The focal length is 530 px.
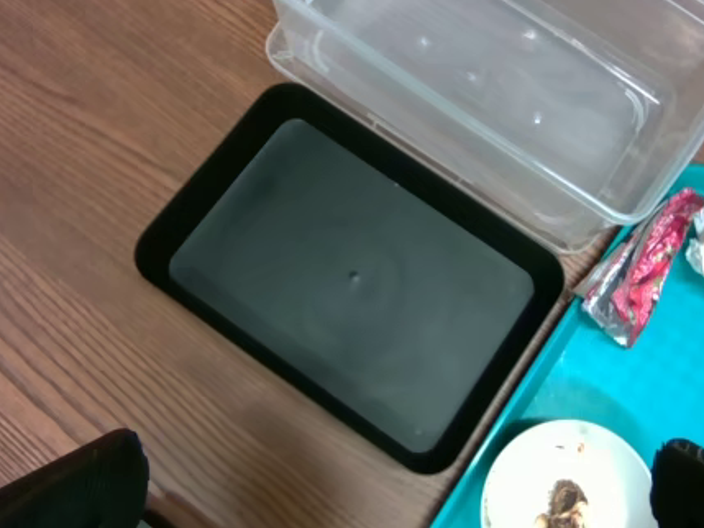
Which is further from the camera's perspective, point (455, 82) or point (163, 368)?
point (455, 82)

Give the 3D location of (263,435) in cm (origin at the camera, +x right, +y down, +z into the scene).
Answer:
(-6.3, 12.5, 39.2)

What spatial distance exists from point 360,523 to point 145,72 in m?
0.396

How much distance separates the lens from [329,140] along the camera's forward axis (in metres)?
0.442

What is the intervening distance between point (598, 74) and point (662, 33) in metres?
0.063

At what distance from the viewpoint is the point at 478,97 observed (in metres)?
0.447

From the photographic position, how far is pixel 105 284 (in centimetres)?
42.1

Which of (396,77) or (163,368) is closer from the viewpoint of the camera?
(396,77)

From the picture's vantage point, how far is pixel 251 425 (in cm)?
39.4

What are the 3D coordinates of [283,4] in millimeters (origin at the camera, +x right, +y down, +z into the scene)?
(-46, -178, 372)

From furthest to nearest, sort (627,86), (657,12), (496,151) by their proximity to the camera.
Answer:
(627,86) > (657,12) > (496,151)

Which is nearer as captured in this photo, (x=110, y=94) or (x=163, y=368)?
(x=163, y=368)

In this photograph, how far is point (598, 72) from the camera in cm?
44.7

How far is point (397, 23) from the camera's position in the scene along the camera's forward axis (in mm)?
465

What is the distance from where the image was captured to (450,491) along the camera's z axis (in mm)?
376

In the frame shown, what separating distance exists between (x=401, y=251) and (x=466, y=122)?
0.119 metres

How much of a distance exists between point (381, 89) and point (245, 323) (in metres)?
0.205

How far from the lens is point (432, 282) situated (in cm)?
41.2

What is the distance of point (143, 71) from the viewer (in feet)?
1.514

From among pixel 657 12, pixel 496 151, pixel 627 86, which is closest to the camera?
pixel 496 151

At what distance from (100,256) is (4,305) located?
77 millimetres

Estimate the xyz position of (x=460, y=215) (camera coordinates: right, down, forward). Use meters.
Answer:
(0.087, -0.038, 0.420)

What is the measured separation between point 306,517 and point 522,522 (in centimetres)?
15.3
